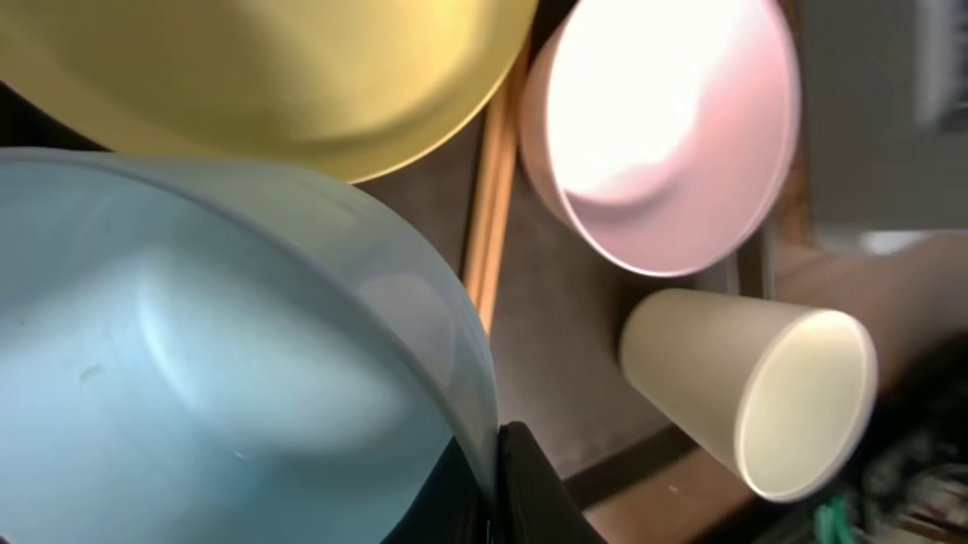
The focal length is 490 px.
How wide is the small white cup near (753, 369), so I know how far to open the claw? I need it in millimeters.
66mm
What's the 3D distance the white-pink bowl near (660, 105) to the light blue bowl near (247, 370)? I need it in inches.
8.2in
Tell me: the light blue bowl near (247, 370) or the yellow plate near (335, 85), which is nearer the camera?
the light blue bowl
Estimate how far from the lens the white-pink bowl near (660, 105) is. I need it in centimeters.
23.4cm
